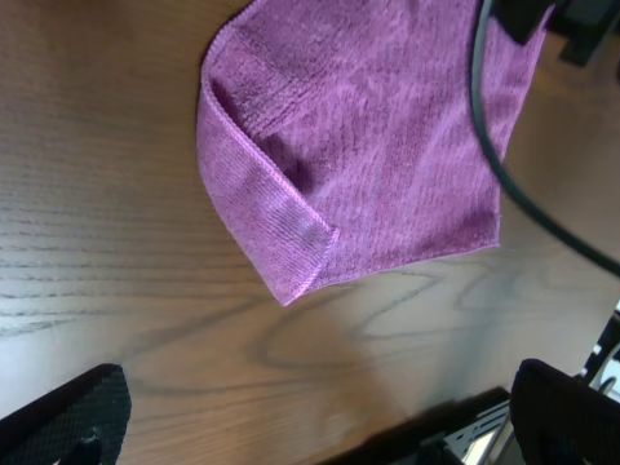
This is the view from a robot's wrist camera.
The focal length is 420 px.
> Which one's further back, the point at 354,208 or the point at 107,255?
The point at 354,208
> Find the depth of the point at 256,240.
Around 23.8 cm
> Which of the point at 549,43 or the point at 18,291 is the shorter distance from the camera?
The point at 18,291
> Relative to the camera, is the point at 167,109 nearer than the point at 611,407? Return a boolean.
False
> Using depth, how far is the point at 549,43 from the point at 167,109?
Around 32.2 cm
> How long would a straight line from the point at 18,291 to the point at 611,407 be?
Around 22.5 cm
